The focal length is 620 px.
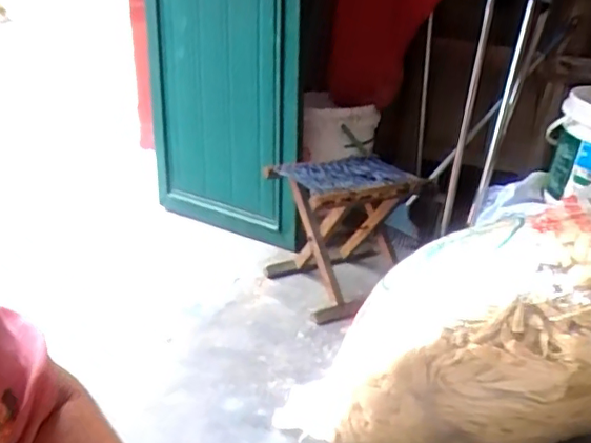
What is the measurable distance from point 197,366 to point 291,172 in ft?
1.610

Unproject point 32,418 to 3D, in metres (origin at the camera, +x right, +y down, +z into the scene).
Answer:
(-0.116, 0.087, 0.270)

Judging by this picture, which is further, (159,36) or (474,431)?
(159,36)

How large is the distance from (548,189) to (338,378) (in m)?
0.811

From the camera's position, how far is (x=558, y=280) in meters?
0.832

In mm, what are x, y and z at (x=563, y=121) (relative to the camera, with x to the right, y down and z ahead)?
(636, -238, 1474)

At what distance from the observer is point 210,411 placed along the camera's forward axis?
1.062 m

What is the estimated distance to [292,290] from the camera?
150.7cm

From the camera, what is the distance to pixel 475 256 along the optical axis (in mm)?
967

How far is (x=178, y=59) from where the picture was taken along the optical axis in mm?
1701

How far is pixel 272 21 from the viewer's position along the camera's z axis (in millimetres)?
1413

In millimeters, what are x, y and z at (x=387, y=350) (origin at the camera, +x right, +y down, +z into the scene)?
(158, 222, 1064)

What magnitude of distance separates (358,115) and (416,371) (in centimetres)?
94.5

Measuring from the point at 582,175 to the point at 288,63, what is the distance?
0.740m

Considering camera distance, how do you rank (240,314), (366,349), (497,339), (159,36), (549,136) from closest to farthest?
(497,339), (366,349), (240,314), (549,136), (159,36)

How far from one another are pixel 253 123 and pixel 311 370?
67.3 cm

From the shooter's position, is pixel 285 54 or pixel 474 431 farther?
pixel 285 54

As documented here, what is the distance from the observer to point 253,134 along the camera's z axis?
62.11 inches

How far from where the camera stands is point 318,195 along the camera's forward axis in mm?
1273

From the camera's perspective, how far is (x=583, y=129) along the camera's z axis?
1.462 metres

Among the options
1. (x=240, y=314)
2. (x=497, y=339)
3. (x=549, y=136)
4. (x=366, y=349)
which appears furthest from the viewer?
(x=549, y=136)

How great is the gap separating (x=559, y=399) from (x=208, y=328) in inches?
28.43

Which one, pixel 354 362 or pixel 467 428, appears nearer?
pixel 467 428
